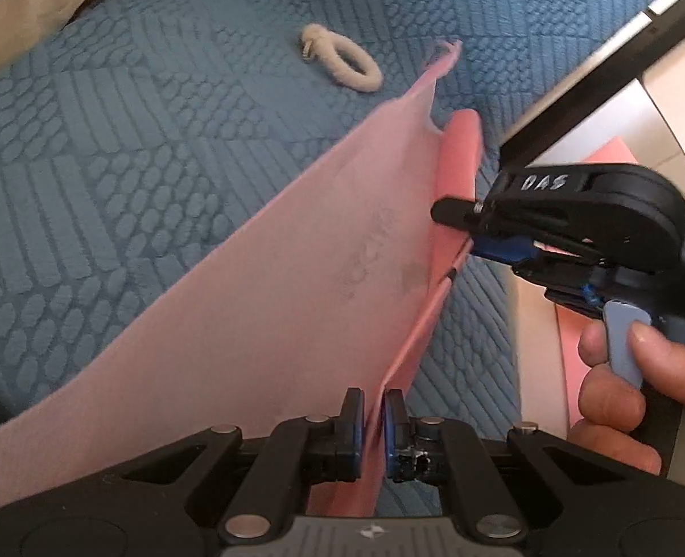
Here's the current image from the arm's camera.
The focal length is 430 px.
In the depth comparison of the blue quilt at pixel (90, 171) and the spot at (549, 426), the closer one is the blue quilt at pixel (90, 171).
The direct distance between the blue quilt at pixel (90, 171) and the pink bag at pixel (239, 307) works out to 9.9 centimetres.
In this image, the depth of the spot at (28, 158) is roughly 15.2 centimetres.
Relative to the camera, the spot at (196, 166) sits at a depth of 20.4 centimetres.
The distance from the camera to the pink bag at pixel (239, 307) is 17.0 centimetres.
